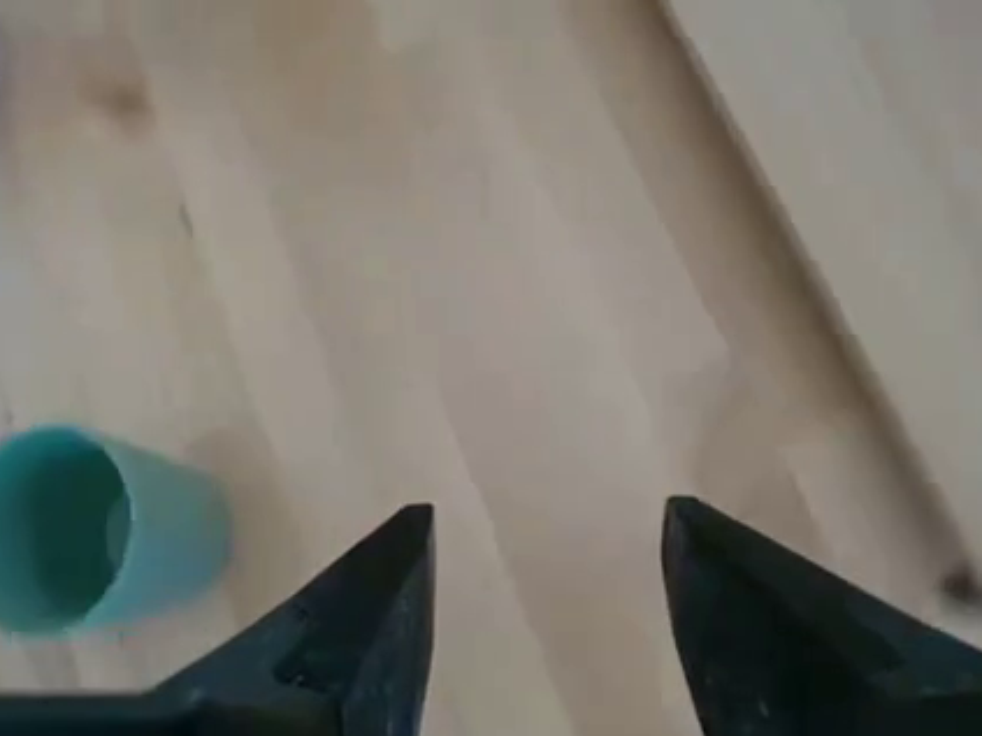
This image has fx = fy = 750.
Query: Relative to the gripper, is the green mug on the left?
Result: Yep
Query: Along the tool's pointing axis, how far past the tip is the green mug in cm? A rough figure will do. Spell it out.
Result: Twenty-four centimetres
